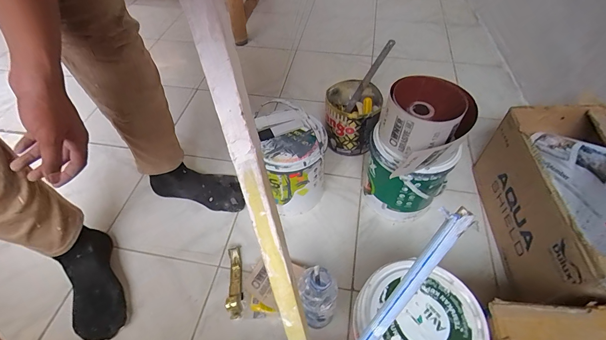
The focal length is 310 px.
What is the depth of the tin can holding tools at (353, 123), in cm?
88.3
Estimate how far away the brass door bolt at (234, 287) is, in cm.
66.7
